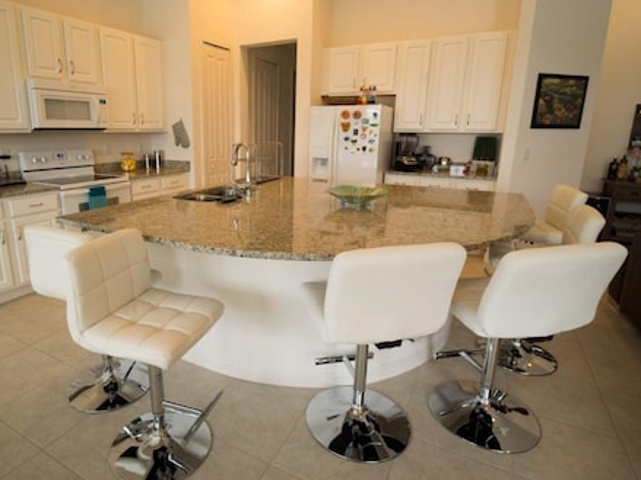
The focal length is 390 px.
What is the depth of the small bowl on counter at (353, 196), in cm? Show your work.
Endpoints: (328, 191), (385, 194)
True span ~ 33.8 cm
Span in the image = sqrt((385 - 328)**2 + (194 - 191)**2) = 57 px
Distance = focal length * true span / span in the image = 390 * 33.8 / 57 = 231.3 cm
